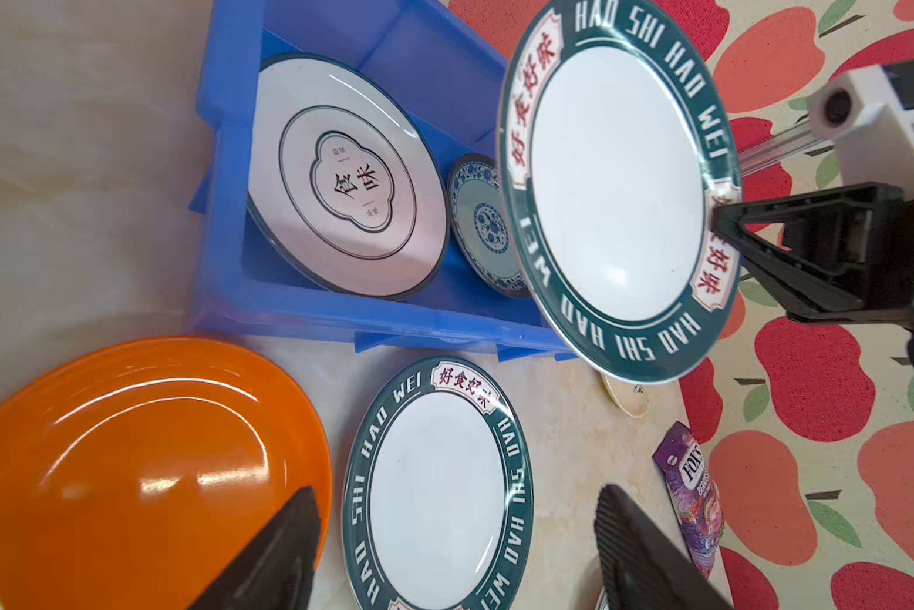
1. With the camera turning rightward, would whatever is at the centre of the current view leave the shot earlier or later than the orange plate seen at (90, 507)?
Later.
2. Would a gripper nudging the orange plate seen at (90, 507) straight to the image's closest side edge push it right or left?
Left.
